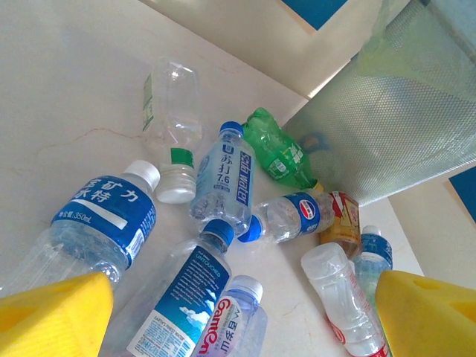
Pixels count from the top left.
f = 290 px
Query: Considering only the image, should the blue-labelled bottle at (182, 291) be slid left or right to align with the gripper?
Result: right
Query: Which 3D move takes the blue-labelled bottle at (182, 291) to the Ganten bottle at (232, 321), stated as camera left/right, up/down and forward/back distances? In centimetres, please.
Result: right 3.6 / down 2.9 / forward 1.4
